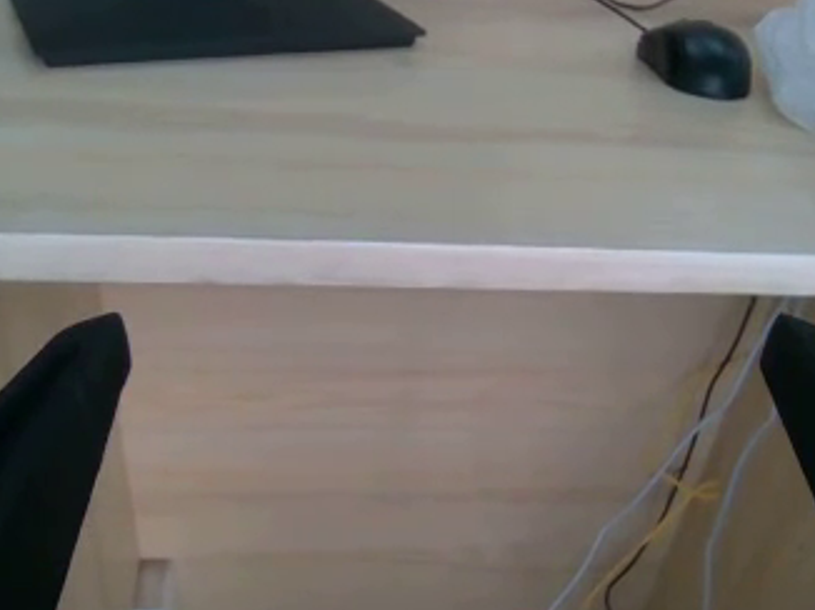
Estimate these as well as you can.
Q1. If each half of the frame held a separate inventory, which half's inventory, right or left, would contain the black mouse?
A1. Right

Q2. To slide the black mouse to the nearest side edge of the photo, which way should it move, left or right?
A2. Right

